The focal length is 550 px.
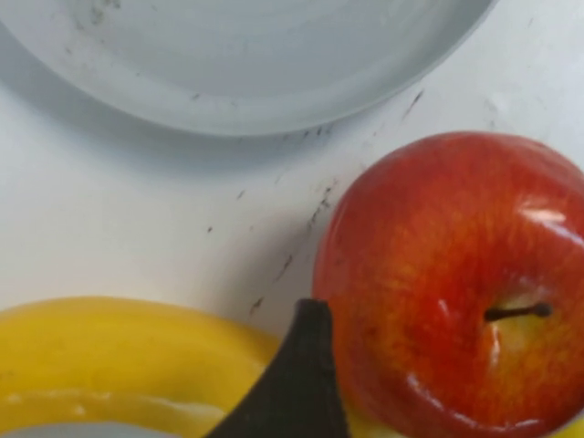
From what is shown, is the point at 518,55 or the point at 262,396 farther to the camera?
the point at 518,55

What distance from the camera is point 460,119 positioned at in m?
0.187

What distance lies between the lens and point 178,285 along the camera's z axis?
0.623 feet

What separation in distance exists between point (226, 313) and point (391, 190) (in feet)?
0.278

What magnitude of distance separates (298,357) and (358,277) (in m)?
0.045

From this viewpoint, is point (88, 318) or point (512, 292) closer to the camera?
point (512, 292)

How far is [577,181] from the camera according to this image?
12.9 cm

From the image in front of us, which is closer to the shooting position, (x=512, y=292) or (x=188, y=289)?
(x=512, y=292)

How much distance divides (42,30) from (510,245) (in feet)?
0.508

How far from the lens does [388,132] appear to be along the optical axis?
18.7 cm

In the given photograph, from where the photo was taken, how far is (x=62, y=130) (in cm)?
18.9

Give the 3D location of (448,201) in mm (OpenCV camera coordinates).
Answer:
(36, -6, 124)

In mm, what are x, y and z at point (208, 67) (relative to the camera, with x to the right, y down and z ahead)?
(-26, -52, 183)

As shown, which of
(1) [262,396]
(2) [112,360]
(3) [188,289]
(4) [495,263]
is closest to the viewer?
(1) [262,396]

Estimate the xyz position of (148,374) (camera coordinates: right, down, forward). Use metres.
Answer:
(-0.041, 0.043, 0.162)

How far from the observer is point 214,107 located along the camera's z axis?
0.183 m

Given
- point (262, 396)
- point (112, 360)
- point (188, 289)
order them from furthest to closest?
1. point (188, 289)
2. point (112, 360)
3. point (262, 396)

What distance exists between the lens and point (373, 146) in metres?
0.188

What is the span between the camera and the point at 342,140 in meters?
0.188

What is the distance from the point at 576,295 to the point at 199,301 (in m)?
0.117

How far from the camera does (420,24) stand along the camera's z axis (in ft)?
0.594

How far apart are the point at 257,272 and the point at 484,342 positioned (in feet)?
0.285

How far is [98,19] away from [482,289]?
0.146m
